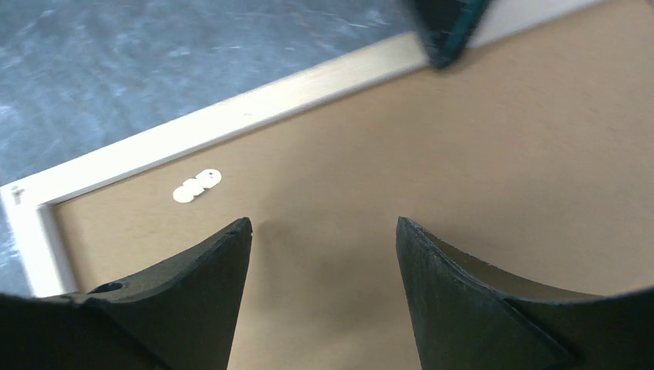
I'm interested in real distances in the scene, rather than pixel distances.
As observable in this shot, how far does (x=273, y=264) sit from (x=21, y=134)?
0.157 metres

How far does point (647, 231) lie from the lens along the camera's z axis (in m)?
0.160

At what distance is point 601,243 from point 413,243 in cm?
11.0

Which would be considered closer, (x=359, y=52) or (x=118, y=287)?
(x=118, y=287)

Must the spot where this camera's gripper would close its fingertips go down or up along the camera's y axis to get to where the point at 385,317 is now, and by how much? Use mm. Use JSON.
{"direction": "down", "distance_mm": 48}

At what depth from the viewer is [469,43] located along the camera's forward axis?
0.480 ft

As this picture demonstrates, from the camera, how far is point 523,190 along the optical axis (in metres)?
0.159

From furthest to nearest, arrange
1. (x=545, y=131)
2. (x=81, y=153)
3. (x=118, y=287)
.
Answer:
(x=81, y=153) > (x=545, y=131) > (x=118, y=287)

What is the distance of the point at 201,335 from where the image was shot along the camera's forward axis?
0.091 meters

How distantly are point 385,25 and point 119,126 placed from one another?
0.498 feet

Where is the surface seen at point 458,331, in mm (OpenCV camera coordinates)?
(32, 35, 80)

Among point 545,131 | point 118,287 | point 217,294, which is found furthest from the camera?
point 545,131

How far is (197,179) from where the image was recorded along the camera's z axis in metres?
0.170

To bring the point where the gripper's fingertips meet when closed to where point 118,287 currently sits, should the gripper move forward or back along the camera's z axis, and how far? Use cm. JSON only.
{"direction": "back", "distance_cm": 7.6}

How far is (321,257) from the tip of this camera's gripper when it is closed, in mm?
26

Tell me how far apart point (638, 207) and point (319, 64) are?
0.172m

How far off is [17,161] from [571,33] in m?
0.295

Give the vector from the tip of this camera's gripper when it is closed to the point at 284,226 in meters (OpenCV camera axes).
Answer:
(-0.020, 0.003, 0.018)

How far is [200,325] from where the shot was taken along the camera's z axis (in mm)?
90

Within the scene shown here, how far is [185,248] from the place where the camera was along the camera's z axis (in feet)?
0.562

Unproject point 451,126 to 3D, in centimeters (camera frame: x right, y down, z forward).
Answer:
(6.1, -2.9, 16.1)

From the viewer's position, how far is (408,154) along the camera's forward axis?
163mm

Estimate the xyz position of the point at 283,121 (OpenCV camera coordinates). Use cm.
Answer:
(-2.1, -3.3, 16.8)

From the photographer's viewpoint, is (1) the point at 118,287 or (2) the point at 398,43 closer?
(1) the point at 118,287

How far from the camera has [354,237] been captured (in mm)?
167

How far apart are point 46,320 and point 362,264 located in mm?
136

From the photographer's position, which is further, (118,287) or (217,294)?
(217,294)
